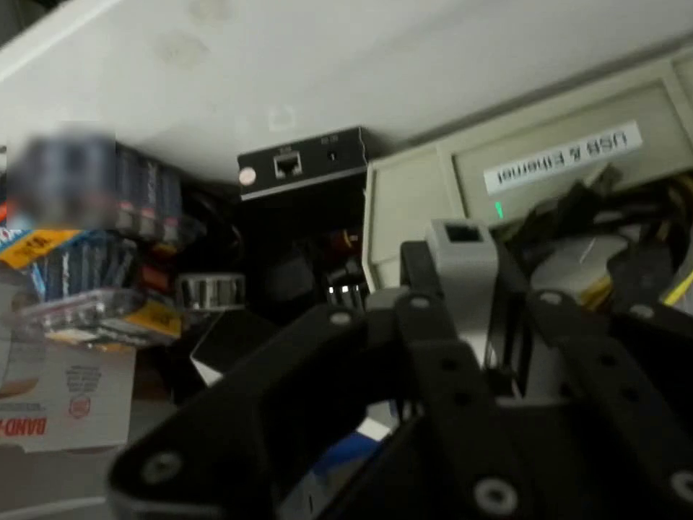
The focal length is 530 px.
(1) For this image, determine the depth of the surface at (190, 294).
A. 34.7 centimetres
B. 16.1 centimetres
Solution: A. 34.7 centimetres
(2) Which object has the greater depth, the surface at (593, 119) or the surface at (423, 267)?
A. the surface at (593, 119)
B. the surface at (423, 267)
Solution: A. the surface at (593, 119)
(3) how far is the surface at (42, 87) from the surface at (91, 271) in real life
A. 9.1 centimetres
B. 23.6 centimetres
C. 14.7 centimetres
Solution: A. 9.1 centimetres
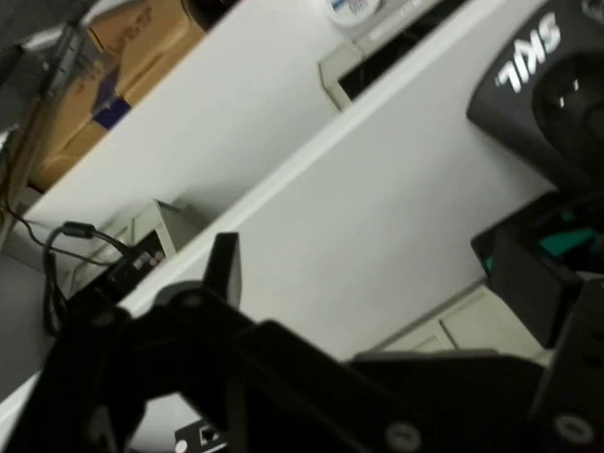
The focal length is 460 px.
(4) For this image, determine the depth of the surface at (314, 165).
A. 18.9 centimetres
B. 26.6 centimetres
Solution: B. 26.6 centimetres
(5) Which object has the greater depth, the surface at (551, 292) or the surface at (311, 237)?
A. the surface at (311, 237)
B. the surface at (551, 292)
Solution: A. the surface at (311, 237)
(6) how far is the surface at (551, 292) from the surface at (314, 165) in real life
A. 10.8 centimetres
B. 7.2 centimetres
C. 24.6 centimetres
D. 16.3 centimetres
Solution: D. 16.3 centimetres
